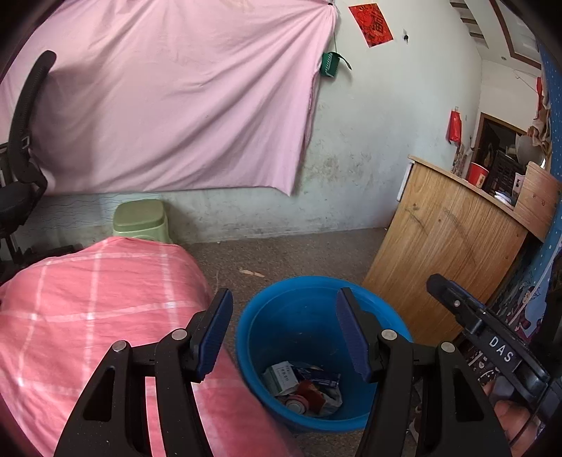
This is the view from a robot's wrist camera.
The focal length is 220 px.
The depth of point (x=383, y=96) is 1133mm.
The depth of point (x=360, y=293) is 372mm.
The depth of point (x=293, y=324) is 414mm.
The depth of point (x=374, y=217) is 1780mm.
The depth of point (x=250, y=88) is 786mm.
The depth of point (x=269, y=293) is 339mm.
